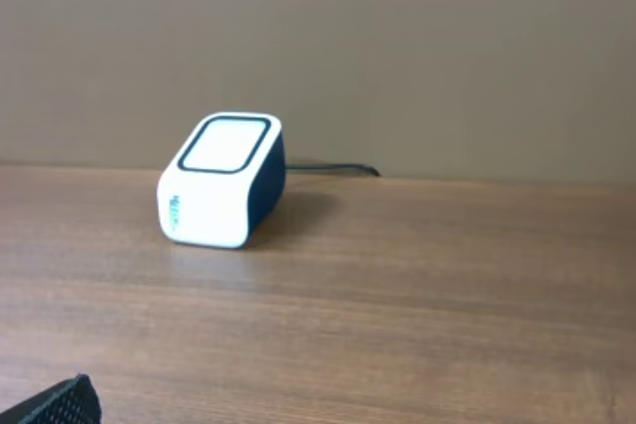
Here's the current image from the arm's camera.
To center on the white barcode scanner, the arm must translate left.
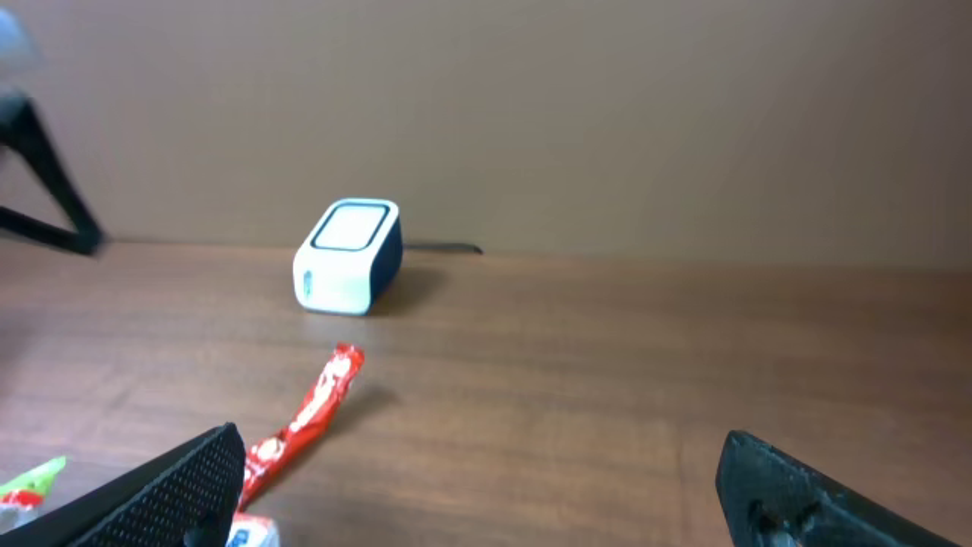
To center on the white barcode scanner, the arm must translate left.
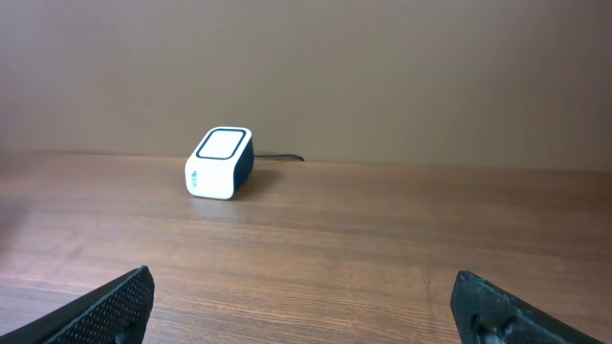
To center on the white barcode scanner, the arm must translate left.
